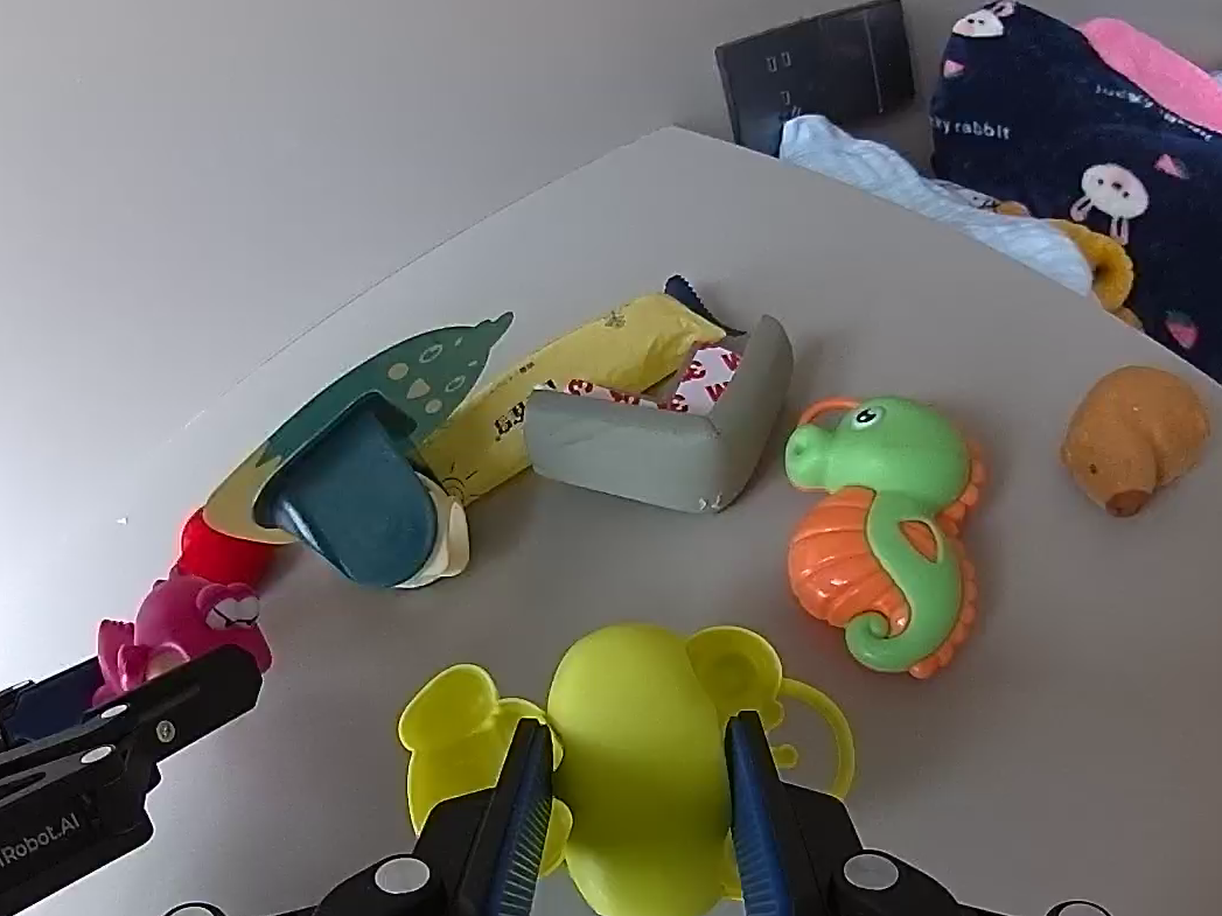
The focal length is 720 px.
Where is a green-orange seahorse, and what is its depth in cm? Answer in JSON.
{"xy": [885, 524], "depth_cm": 16.1}
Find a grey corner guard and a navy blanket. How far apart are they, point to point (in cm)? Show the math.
Grey corner guard: at (651, 454), depth ≈ 18.8 cm
Navy blanket: at (1107, 162), depth ≈ 30.4 cm
Gap in the image plane ≈ 33.9 cm
Depth gap = 30.4 - 18.8 = 11.6 cm
Straight-line distance = sqrt(gap in the image plane^2 + depth gap^2) = sqrt(33.9^2 + 11.6^2) = 35.8 cm
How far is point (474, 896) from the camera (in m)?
0.07
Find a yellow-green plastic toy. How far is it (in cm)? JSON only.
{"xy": [640, 769], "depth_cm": 11.1}
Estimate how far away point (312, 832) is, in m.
0.18
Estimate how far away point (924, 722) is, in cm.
15.7
